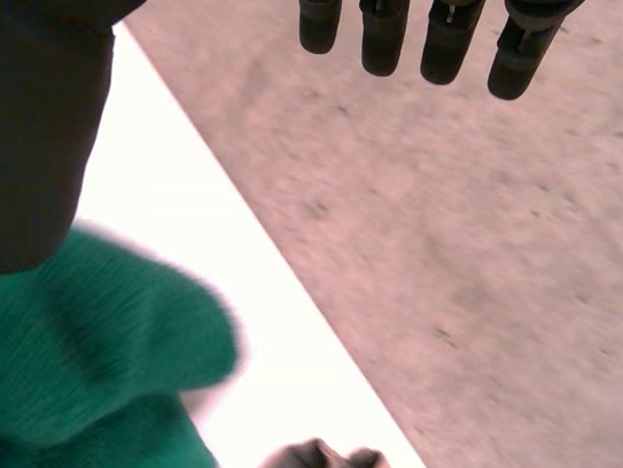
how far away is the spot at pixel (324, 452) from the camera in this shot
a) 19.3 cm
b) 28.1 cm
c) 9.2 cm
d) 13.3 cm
b)

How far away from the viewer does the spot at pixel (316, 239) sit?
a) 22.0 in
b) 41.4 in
a)

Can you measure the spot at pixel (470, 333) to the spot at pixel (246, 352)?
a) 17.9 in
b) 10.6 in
b)

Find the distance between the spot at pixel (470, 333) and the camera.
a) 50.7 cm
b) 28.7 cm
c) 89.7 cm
a)

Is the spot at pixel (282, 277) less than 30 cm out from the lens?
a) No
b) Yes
a)

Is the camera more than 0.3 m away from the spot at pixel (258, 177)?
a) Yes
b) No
a)

